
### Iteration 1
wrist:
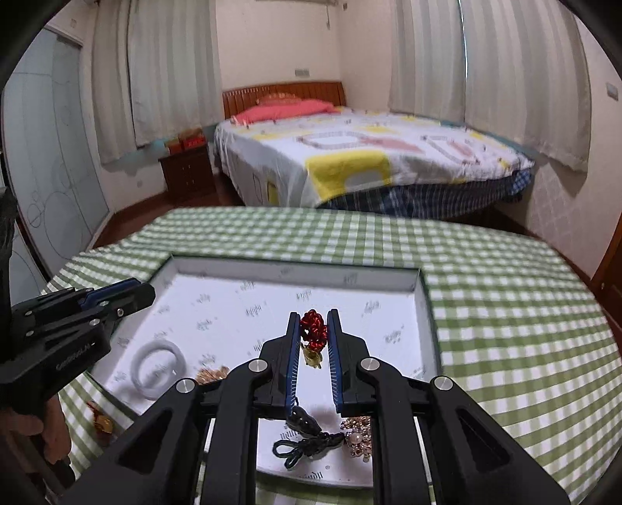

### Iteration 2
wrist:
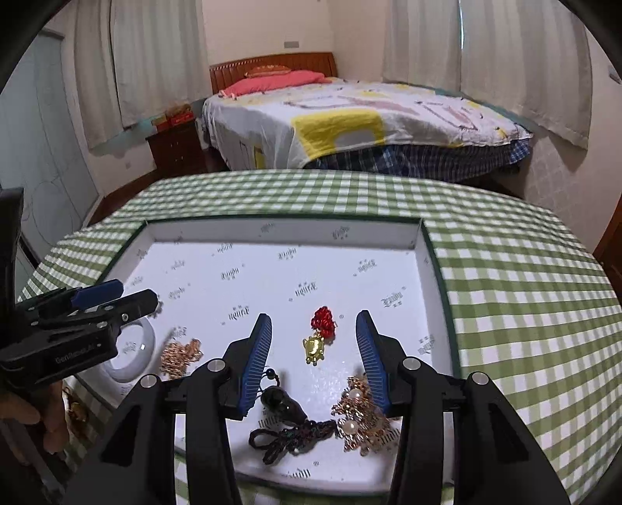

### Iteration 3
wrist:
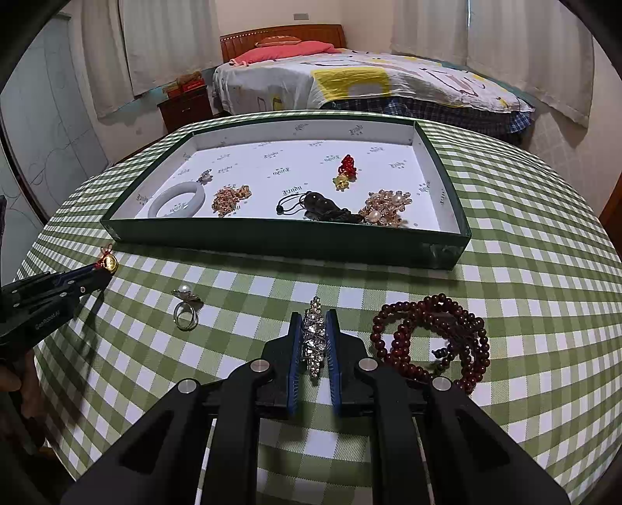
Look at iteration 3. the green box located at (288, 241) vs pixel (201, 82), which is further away Pixel (201, 82)
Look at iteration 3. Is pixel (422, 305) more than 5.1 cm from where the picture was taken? Yes
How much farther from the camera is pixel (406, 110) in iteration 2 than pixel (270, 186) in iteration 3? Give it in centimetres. 32.5 cm
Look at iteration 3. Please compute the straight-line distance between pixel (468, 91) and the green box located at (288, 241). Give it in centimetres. ~105.1 cm
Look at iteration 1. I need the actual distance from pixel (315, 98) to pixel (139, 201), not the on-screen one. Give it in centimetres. ~223.5 cm
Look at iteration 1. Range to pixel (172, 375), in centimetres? ~18.6 cm
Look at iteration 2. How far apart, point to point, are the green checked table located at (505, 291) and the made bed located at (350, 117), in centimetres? ~44.2 cm
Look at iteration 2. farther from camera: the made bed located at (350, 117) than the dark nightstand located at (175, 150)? No
